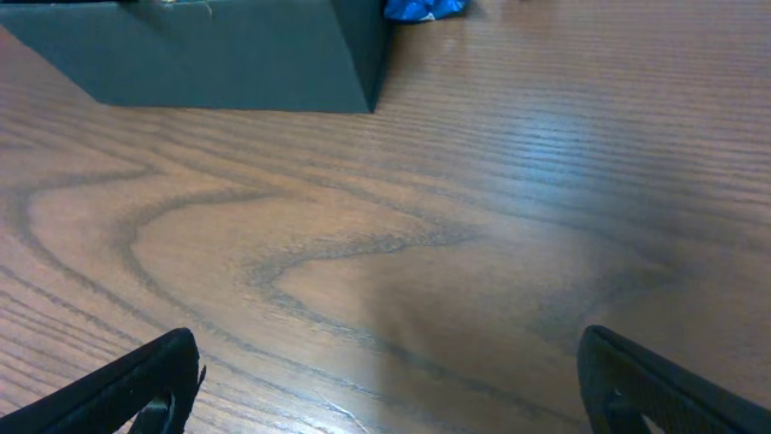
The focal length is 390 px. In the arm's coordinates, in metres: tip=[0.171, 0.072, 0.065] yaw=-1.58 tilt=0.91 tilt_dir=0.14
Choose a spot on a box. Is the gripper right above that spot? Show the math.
Box: at (277, 54)
Where the gripper would land: (418, 381)
Gap right in the picture ≈ -0.059 m
Gap up in the picture ≈ 0.147 m
Picture right, in the arm's axes = (cos(yaw), sin(yaw)) = (cos(-1.58), sin(-1.58)) = (-0.009, -1.000)
Picture up, in the arm's axes = (-sin(yaw), cos(yaw)) = (1.000, -0.009)
Move = gap right × picture right + gap up × picture up = -0.059 × (-0.009, -1.000) + 0.147 × (1.000, -0.009) = (0.148, 0.058) m
New position = tip + move = (0.171, 0.072) + (0.148, 0.058) = (0.319, 0.130) m
Length of the move = √(0.148² + 0.058²) = 0.159 m
Lined up (within 0.02 m)? 0.159 ≥ 0.02, so no
